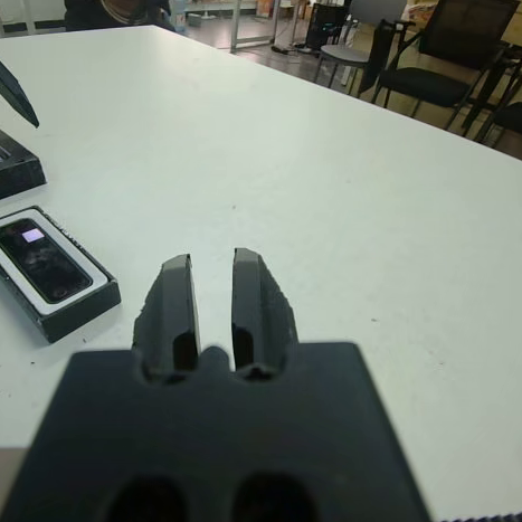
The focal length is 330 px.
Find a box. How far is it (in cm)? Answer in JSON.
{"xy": [57, 316], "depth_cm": 18.7}
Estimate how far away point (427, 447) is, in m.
0.169
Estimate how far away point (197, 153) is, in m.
0.373
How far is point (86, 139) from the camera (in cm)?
38.0
